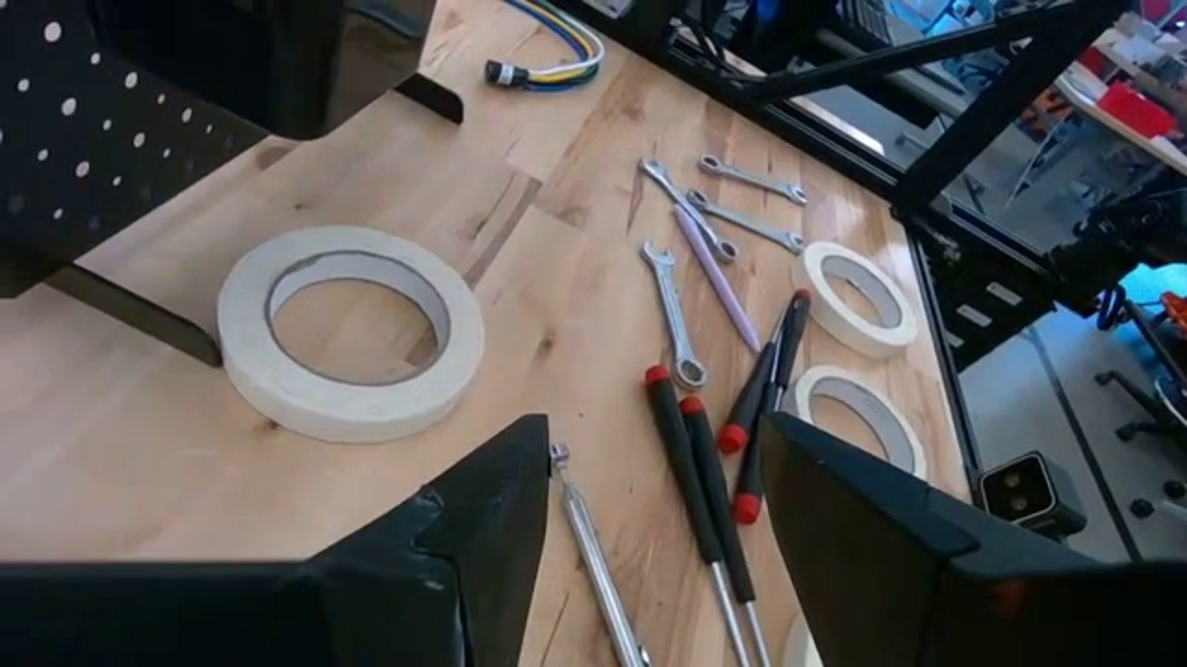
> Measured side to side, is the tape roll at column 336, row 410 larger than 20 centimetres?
No.
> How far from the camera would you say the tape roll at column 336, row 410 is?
Its depth is about 24.2 centimetres.
